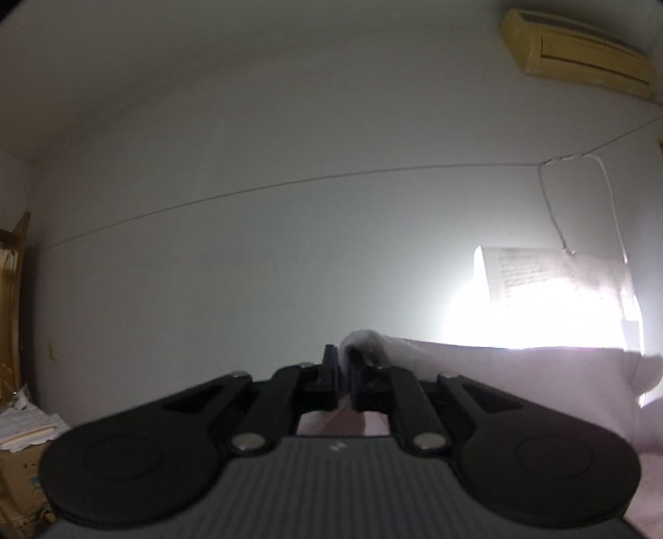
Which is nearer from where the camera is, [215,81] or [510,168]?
[510,168]

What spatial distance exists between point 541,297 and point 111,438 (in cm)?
58.3

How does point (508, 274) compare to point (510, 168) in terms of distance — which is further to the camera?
point (510, 168)

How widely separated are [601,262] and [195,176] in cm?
99.5

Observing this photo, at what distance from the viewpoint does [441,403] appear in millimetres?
86

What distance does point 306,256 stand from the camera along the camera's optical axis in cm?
62.4

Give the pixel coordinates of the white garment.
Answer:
(518, 386)

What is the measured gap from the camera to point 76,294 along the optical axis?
75.6 centimetres

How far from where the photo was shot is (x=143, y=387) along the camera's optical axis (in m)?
0.631

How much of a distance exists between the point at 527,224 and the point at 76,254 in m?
1.353

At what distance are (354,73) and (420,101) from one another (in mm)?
219

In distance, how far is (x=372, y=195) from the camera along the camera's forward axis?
63.0 centimetres

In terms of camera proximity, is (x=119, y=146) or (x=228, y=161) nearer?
(x=228, y=161)

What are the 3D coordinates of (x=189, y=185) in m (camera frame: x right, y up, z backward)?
(-0.407, 0.243, -0.739)

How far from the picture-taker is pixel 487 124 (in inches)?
24.71

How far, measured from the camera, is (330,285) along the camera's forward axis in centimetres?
59.9

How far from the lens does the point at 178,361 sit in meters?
0.625

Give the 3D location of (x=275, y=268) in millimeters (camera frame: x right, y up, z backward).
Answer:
(-135, 16, -631)
